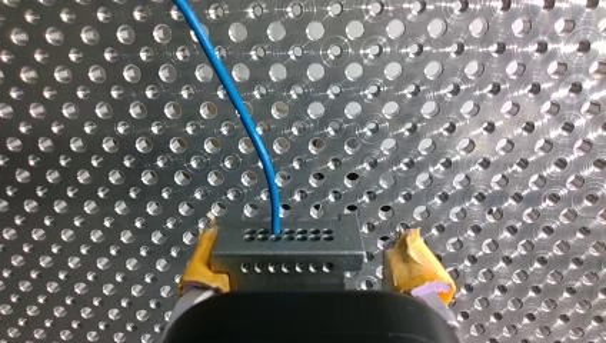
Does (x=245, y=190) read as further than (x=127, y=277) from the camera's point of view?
No

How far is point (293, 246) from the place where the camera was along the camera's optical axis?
11.7cm

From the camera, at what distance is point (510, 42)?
0.212 meters

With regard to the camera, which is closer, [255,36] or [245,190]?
[255,36]

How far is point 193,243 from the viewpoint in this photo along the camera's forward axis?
0.271 meters

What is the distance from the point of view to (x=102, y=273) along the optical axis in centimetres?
28.5

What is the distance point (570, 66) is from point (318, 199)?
146 millimetres

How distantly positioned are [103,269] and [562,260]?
0.284 metres

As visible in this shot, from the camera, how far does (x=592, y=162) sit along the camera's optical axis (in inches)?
9.04

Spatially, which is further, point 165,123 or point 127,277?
point 127,277

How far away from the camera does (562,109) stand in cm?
22.1

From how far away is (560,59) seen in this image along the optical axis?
0.213 m

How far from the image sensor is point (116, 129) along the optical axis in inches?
9.76

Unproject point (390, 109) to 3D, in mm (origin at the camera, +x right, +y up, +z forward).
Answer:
(46, 40, 229)

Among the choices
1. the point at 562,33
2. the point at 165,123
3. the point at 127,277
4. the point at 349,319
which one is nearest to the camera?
the point at 349,319

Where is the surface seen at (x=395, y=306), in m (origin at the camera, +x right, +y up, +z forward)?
(0.017, -0.023, 0.081)

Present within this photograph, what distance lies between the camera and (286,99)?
0.763 ft

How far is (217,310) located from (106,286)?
24.6cm

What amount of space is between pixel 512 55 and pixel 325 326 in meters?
0.191

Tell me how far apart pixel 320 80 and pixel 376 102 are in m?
0.032

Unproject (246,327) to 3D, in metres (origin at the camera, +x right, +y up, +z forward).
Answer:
(-0.010, -0.026, 0.077)

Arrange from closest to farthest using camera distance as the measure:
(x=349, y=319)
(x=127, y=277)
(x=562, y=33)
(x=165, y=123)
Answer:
1. (x=349, y=319)
2. (x=562, y=33)
3. (x=165, y=123)
4. (x=127, y=277)

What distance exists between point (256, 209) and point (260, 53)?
90 millimetres
